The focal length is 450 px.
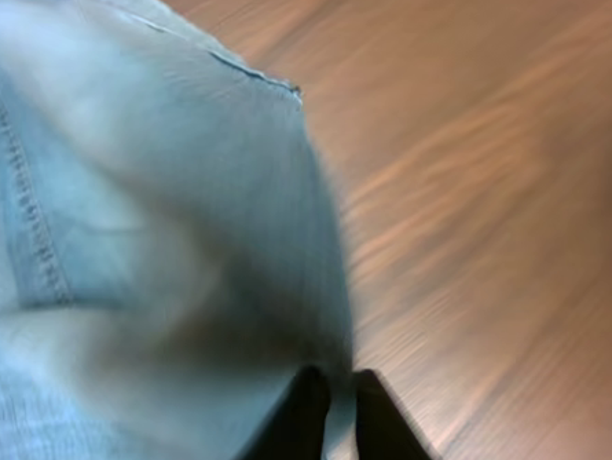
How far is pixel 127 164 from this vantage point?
27.5 centimetres

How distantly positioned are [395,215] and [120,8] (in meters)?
0.22

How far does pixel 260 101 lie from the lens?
0.29 meters

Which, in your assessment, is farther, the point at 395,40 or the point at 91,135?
the point at 395,40

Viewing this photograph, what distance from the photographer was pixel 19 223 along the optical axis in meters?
0.27

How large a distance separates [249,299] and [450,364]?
149mm

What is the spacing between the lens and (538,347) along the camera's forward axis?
0.32m

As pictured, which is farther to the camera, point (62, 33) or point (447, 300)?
point (447, 300)

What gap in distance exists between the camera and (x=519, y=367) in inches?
12.51

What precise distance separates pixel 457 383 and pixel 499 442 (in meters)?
0.06

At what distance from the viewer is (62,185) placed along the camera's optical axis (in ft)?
0.89

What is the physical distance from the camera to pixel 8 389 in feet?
0.87

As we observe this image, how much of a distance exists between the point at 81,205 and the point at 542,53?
13.26 inches

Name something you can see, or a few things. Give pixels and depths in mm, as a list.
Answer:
- denim [107, 186]: 275 mm

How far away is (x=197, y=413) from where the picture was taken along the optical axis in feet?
0.93

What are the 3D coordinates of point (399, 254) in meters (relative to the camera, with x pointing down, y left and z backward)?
(0.017, -0.065, -0.305)

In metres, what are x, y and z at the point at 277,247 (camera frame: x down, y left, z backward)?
(0.011, 0.018, -0.291)

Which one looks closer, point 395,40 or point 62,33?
point 62,33
